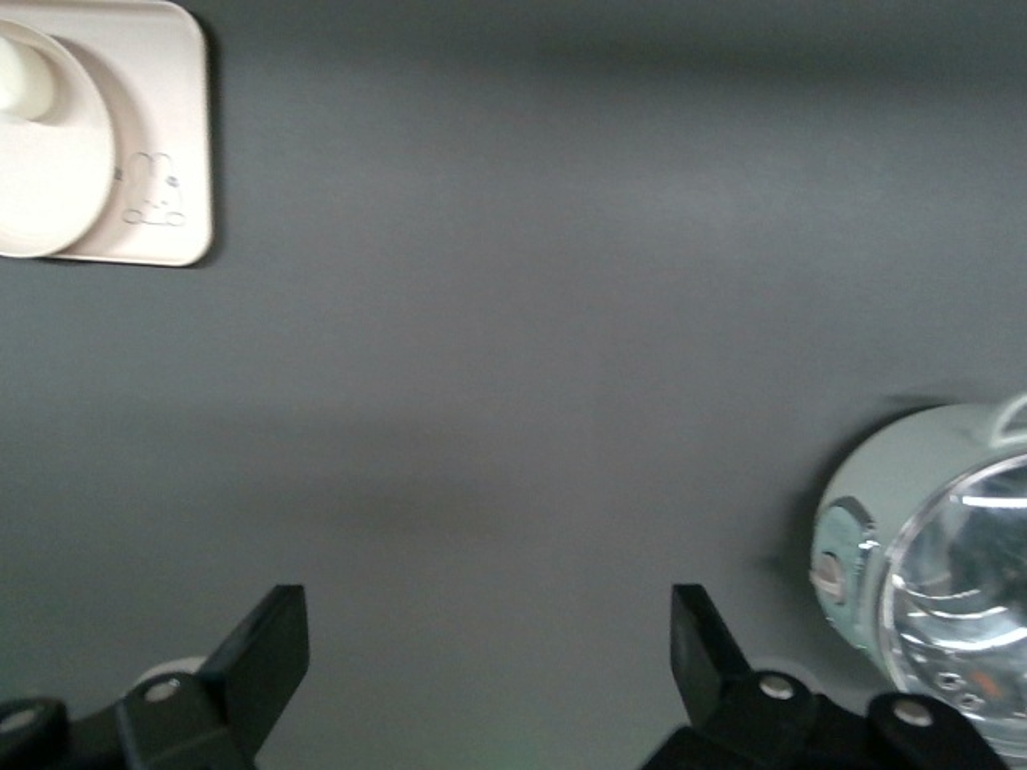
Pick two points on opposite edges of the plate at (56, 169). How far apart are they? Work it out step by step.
Real size ≈ 17.7 cm
Edges: (57, 42), (57, 251)
Size in the image = 251 - 42 = 209 px
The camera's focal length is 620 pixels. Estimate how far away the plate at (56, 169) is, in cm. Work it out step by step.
Depth = focal length · real size / size in the image = 620 · 17.7 / 209 = 52.5 cm
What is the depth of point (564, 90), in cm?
51.9
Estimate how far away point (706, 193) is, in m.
0.526
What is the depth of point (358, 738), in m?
0.660
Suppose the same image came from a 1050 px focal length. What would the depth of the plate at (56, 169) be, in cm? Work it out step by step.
Depth = focal length · real size / size in the image = 1050 · 17.7 / 209 = 88.9 cm
